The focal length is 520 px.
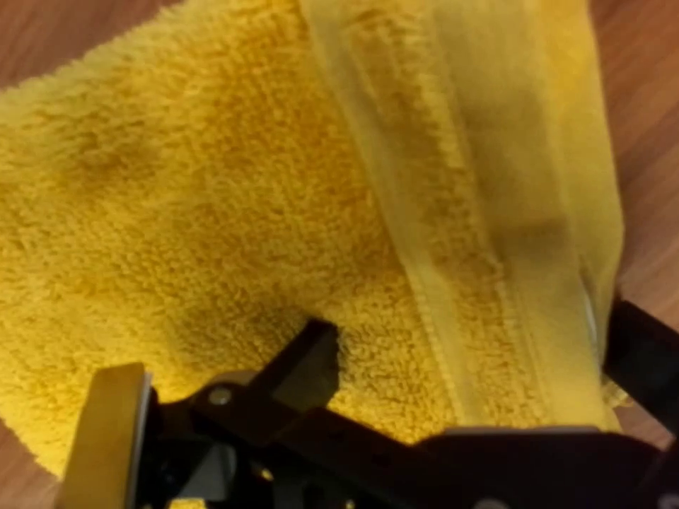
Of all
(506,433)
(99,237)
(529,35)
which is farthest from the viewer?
(99,237)

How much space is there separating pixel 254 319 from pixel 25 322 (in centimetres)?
6.6

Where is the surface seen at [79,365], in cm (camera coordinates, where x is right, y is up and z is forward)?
(-7.8, -3.3, 16.2)

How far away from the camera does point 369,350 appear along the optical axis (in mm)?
151

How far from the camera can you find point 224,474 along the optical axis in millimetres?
108

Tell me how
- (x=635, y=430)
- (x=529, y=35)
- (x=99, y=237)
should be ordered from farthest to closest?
(x=635, y=430)
(x=99, y=237)
(x=529, y=35)

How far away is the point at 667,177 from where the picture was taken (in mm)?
133

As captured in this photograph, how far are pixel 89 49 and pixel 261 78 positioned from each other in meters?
0.042

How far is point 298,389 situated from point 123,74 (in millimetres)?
83

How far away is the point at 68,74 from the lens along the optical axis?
127 mm

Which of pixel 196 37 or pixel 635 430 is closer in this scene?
pixel 196 37

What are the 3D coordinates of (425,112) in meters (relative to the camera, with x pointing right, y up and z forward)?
(0.020, 0.033, 0.120)

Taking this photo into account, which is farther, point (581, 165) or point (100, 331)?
point (100, 331)

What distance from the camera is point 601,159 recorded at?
12.8cm

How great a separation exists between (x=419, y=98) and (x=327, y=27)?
0.026 metres

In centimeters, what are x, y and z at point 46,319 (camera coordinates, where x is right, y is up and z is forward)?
(-8.4, -1.9, 15.6)

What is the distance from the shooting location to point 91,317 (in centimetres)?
15.5

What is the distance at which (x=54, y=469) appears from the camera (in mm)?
182

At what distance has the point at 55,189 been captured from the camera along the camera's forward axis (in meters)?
0.137

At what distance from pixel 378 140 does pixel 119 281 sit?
8.2 cm

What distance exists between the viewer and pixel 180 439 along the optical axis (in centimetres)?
9.3
